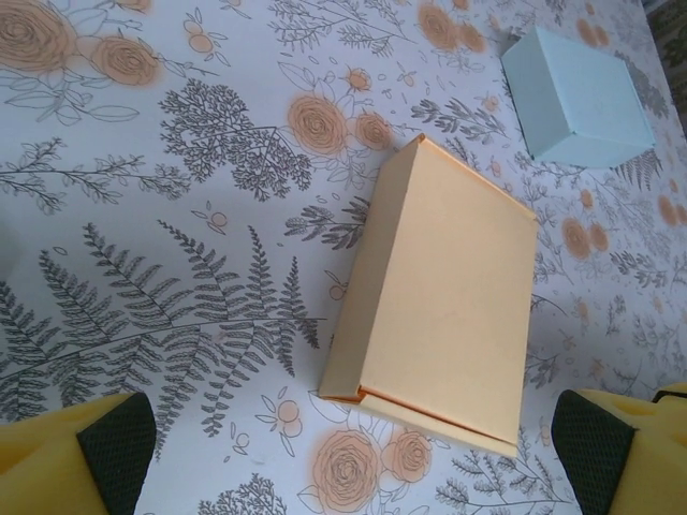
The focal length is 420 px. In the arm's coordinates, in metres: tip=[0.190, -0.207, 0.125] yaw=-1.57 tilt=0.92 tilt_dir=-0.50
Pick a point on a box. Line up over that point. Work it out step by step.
Box: at (451, 290)
Where the gripper would land: (217, 405)
Offset right in the picture ≈ 0.105 m
Offset up in the picture ≈ 0.056 m
Picture right, in the arm's axes = (cos(yaw), sin(yaw)) = (cos(-1.57), sin(-1.57)) = (0.001, -1.000)
Picture up, in the arm's axes = (-sin(yaw), cos(yaw)) = (1.000, 0.001)
Move = offset right × picture right + offset up × picture up = 0.105 × (0.001, -1.000) + 0.056 × (1.000, 0.001) = (0.056, -0.105) m
Goal = tip + move = (0.190, -0.207) + (0.056, -0.105) = (0.246, -0.312) m
Length of the move = √(0.056² + (-0.105)²) = 0.119 m
Lined up before the move (within 0.02 m)? 0.119 ≥ 0.02, so no
